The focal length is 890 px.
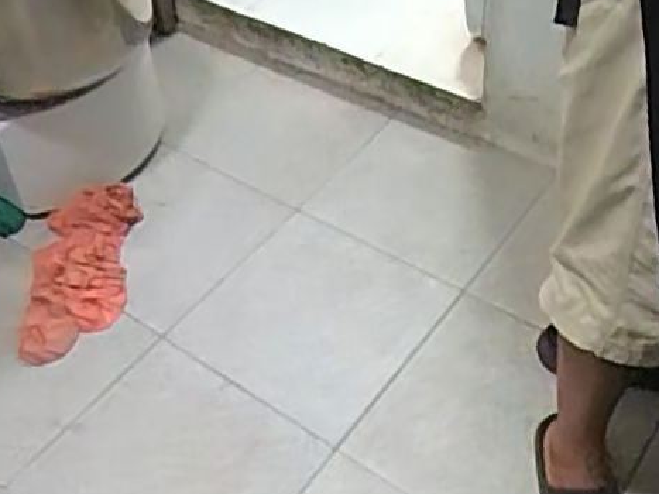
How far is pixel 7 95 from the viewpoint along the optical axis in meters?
1.742

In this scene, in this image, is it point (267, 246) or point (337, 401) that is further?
point (267, 246)

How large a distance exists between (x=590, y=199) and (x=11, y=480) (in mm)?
1017

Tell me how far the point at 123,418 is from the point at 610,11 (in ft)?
3.416

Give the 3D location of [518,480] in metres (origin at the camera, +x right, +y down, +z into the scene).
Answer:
(0.290, 0.356, 1.404)

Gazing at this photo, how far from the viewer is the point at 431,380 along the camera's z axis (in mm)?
1560

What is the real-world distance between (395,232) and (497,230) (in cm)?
21.9

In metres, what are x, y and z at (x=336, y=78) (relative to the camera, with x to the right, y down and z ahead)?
(0.017, -0.399, 2.085)

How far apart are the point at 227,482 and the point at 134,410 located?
20.9 cm

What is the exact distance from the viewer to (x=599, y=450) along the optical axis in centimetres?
137.8

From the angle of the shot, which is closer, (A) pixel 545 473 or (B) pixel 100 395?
(A) pixel 545 473

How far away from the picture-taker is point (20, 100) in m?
1.703

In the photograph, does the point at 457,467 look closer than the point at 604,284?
No

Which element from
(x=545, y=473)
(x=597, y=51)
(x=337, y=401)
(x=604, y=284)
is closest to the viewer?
(x=597, y=51)

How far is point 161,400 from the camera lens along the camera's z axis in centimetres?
154.3

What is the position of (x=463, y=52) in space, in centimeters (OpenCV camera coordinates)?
(28.8, -41.6, 188.8)

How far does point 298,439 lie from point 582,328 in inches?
22.96

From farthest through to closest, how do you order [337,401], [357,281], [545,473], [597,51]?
[357,281] → [337,401] → [545,473] → [597,51]

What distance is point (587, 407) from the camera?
140.7 cm

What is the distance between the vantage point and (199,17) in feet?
7.547

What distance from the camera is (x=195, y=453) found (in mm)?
1485

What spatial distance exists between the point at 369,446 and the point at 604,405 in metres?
0.372

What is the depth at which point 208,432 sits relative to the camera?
1505 mm
